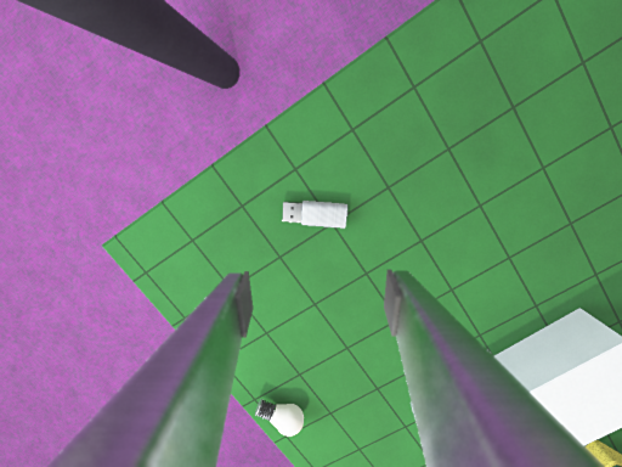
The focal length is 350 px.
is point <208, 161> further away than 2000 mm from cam No.
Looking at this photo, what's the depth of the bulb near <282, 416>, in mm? 245 mm.
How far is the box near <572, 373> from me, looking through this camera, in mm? 202 mm.
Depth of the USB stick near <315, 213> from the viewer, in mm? 211 mm.
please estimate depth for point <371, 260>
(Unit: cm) 22.7 cm.
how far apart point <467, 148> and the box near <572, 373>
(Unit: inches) 5.7 in.
